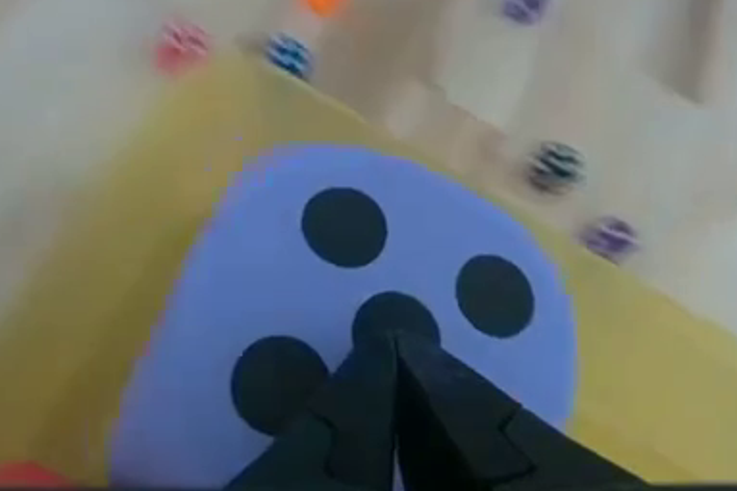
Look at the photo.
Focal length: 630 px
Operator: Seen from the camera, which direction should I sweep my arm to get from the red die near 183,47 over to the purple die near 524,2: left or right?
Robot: right
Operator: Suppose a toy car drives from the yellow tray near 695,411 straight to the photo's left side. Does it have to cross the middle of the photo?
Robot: yes
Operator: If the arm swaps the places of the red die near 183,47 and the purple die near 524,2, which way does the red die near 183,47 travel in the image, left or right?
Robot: right
